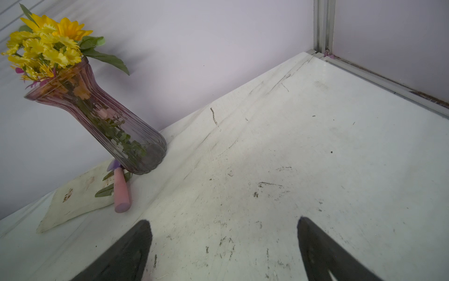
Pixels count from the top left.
whats the distance to the vase near [131, 141] from the gripper fingers
0.281 meters.
Distance the end effector must still advance to draw even with the pink-handled trowel near [122, 203]?
0.153 meters.
how much to nudge the hand left or right for the pink-handled trowel near [122, 203]
0.186 meters left.
